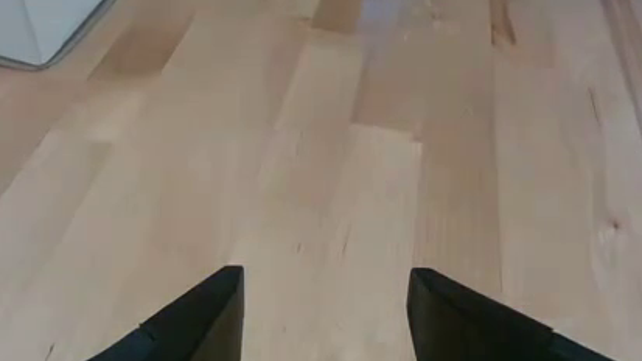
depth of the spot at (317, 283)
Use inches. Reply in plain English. The spot at (317, 283) lies at roughly 10.3 inches from the camera.
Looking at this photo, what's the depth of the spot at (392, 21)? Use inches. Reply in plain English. Looking through the camera, the spot at (392, 21) is about 17.1 inches away.
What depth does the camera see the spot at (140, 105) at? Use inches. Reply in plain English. The distance between the camera and the spot at (140, 105) comes out to 13.3 inches.
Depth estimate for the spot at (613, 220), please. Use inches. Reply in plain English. The spot at (613, 220) appears at a camera distance of 12.4 inches.
